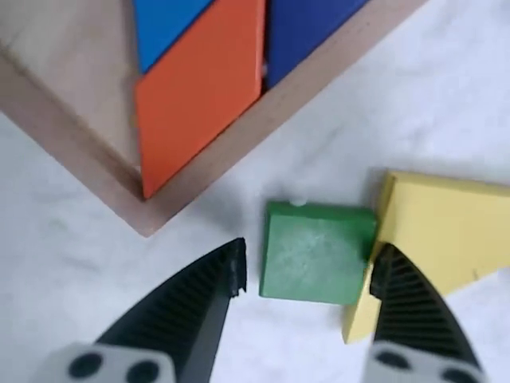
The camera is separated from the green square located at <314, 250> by 12 centimeters.
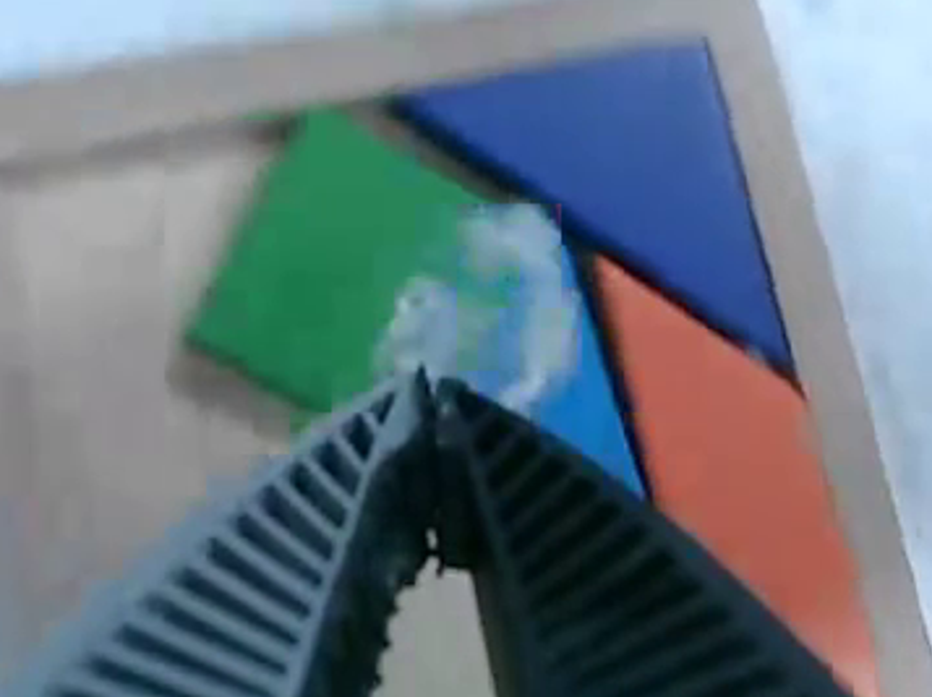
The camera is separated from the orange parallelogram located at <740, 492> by 15 centimeters.
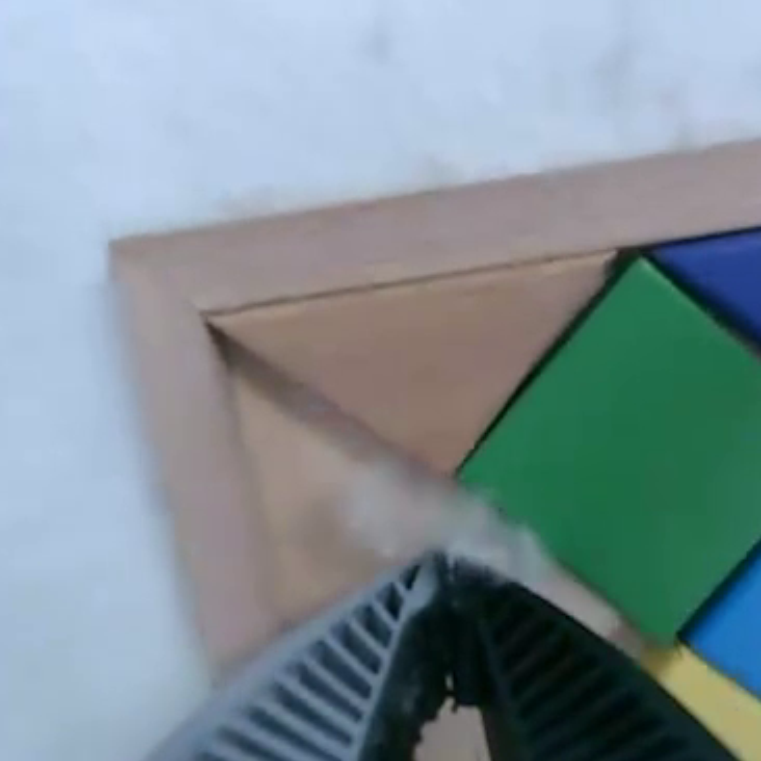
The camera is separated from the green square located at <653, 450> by 11 centimeters.
